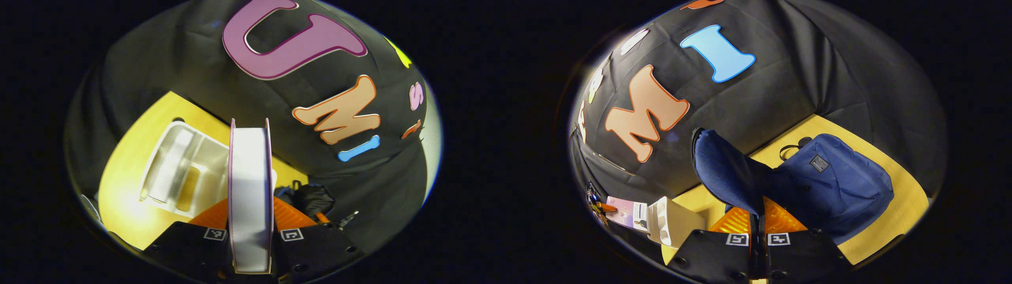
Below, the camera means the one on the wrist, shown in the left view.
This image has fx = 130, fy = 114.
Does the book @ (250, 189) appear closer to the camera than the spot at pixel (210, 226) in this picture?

No

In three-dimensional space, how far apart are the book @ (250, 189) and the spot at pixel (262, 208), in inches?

Close to 0.8 in.

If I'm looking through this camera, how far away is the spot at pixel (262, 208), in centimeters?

9.3 cm from the camera.

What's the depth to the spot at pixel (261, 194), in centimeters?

Roughly 9.8 cm from the viewpoint.

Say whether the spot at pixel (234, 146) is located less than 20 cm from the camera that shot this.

Yes

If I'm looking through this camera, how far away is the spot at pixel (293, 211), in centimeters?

About 9.5 cm.

